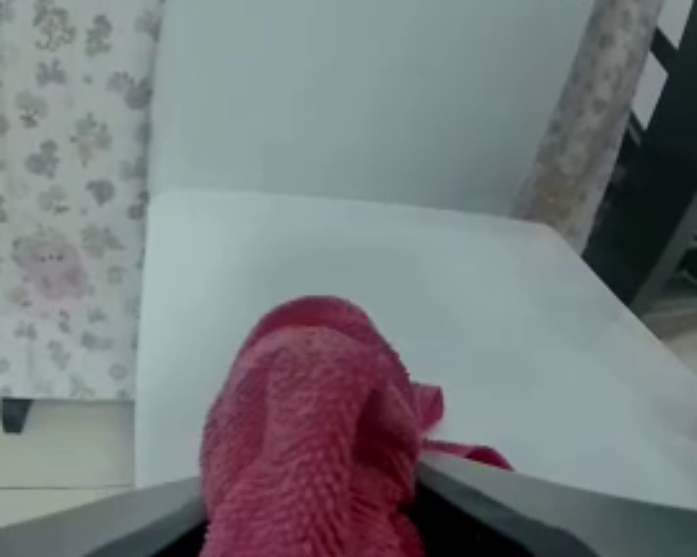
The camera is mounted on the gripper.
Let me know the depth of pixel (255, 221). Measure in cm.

21.4 centimeters.

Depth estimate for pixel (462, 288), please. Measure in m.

0.233 meters.

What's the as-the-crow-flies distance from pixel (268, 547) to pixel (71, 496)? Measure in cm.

57.0 centimeters.

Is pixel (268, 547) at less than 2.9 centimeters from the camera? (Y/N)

N.

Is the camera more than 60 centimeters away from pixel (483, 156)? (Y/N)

N.

